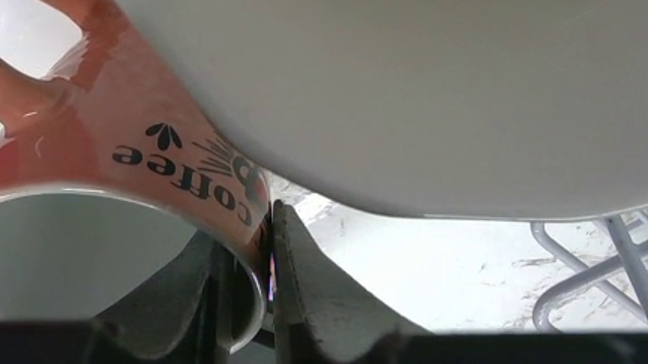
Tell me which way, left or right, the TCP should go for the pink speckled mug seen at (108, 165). left
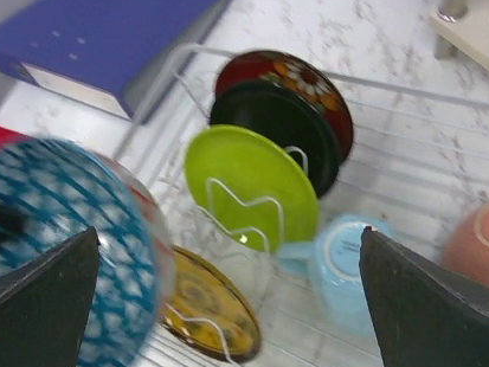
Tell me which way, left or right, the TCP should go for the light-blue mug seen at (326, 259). right
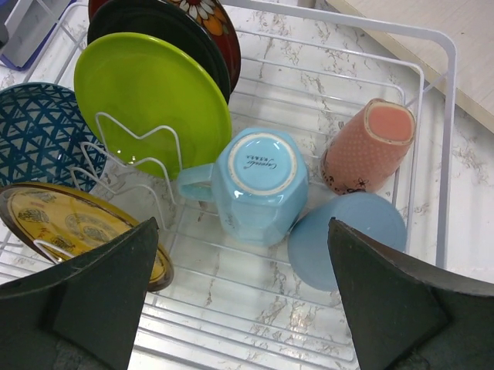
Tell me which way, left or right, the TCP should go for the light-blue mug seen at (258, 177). right
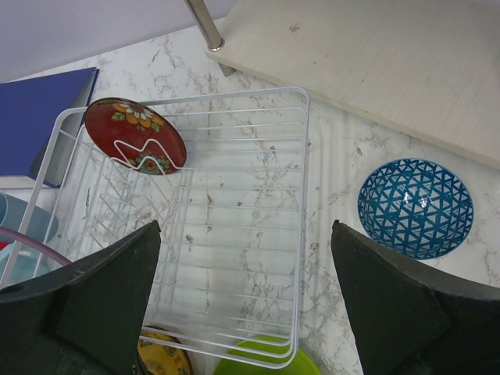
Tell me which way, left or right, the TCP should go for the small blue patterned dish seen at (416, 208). right
